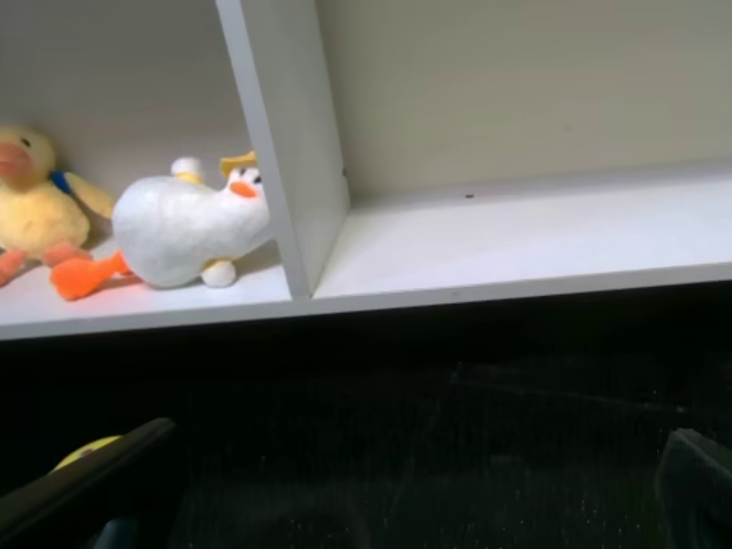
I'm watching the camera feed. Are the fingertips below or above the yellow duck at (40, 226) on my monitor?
Below
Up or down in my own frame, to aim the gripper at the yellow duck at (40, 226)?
down
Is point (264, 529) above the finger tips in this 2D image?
No
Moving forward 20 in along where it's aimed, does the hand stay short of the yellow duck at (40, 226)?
No
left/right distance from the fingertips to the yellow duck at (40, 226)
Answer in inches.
left: 12.3
